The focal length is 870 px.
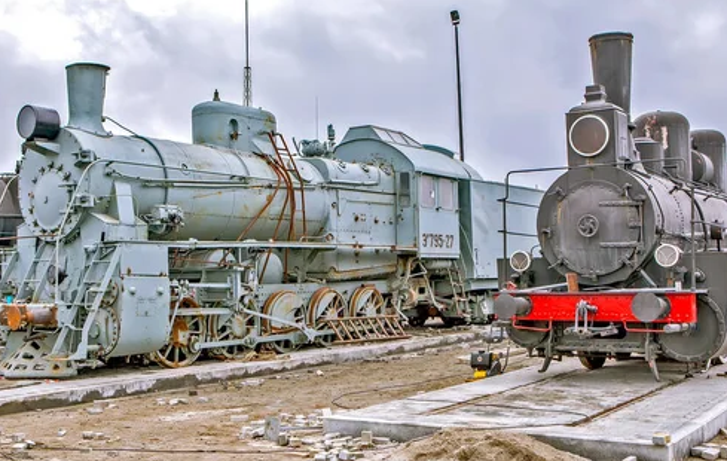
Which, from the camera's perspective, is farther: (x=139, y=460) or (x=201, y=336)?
(x=201, y=336)

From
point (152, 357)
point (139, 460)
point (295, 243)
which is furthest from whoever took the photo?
point (295, 243)

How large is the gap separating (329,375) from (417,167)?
6.58 m

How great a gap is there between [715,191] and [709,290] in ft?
17.6

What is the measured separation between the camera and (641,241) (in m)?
10.3

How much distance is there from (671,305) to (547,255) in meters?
2.11

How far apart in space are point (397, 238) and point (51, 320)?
807cm

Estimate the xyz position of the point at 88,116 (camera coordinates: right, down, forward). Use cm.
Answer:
(-419, -173, 1336)

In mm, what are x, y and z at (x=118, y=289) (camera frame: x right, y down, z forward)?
(-3386, 809, 12164)

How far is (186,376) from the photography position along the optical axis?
12161 mm

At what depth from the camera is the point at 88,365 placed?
481 inches

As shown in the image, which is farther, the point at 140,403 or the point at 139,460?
the point at 140,403

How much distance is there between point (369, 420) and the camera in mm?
7619

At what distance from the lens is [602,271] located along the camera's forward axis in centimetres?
1054

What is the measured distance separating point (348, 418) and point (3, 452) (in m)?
2.94

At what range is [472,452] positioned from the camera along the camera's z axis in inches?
256

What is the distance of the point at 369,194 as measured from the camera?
1766 centimetres

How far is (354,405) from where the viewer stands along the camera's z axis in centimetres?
996

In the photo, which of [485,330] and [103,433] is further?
[485,330]

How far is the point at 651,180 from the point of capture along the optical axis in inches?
429

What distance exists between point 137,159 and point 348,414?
6859 mm

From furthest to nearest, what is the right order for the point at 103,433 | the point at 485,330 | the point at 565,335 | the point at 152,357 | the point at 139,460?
the point at 485,330, the point at 152,357, the point at 565,335, the point at 103,433, the point at 139,460

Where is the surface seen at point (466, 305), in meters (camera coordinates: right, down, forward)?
(2.37, 1.73, 20.16)
